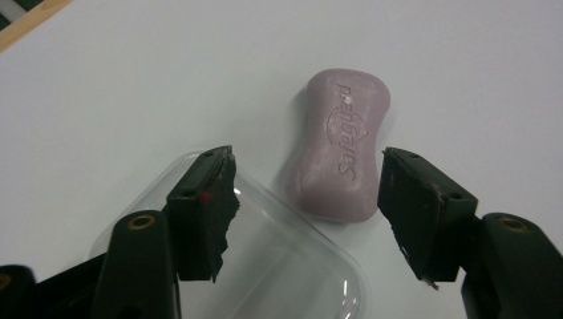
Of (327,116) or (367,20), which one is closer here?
(327,116)

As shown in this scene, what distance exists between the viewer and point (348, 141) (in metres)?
0.154

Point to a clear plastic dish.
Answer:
[266, 253]

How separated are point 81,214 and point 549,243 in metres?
0.214

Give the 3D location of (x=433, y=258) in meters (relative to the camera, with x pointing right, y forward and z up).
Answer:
(0.039, 0.074, -0.025)

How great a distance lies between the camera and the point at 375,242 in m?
0.164

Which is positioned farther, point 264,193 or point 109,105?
point 109,105

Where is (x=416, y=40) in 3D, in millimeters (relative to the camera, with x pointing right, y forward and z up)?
(101, 216, 90)

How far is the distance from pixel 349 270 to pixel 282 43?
6.52 inches

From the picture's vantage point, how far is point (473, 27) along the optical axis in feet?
0.720

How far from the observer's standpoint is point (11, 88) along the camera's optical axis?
0.692 feet

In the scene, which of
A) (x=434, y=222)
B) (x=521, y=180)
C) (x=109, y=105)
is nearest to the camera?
(x=434, y=222)

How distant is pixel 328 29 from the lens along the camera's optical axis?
0.730 feet

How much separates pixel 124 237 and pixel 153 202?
4.73 inches

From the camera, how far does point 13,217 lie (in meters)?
0.176

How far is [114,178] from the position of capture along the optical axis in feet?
0.602

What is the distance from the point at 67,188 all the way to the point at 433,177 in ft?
0.678

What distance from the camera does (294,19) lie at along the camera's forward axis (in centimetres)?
22.8
